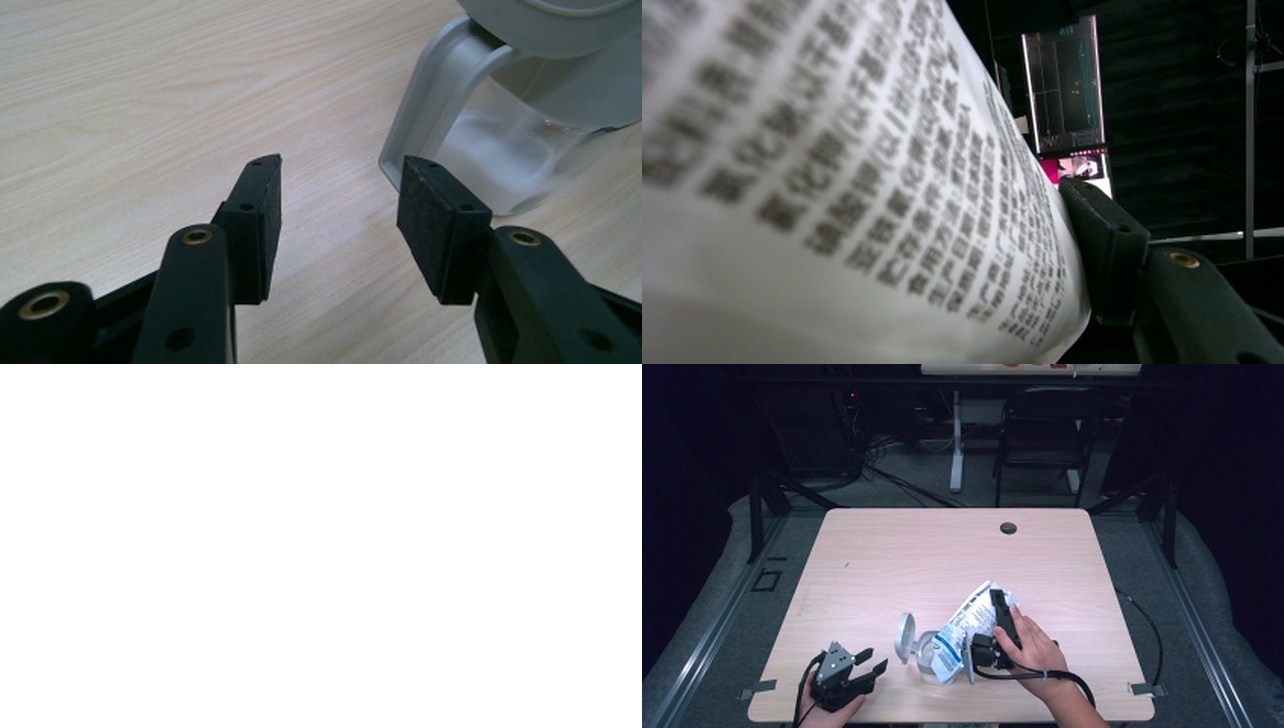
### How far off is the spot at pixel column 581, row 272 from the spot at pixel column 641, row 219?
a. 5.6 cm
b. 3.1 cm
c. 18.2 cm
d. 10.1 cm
a. 5.6 cm

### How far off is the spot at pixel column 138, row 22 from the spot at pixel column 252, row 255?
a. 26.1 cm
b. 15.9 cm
a. 26.1 cm

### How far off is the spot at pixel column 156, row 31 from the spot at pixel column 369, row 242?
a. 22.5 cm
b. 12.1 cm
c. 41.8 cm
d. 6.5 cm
a. 22.5 cm

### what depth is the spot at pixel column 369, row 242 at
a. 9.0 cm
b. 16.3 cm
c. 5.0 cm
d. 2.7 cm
b. 16.3 cm

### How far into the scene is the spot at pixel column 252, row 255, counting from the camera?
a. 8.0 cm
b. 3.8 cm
a. 8.0 cm

